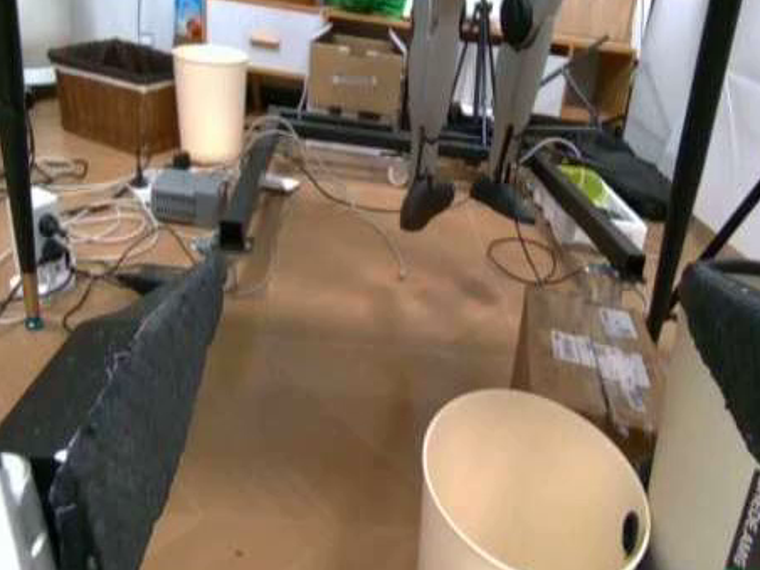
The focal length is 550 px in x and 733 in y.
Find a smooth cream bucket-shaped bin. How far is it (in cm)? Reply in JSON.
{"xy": [211, 71], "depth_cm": 175.1}
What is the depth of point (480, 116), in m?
2.234
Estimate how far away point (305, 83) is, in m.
2.292
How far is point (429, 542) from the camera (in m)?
0.538
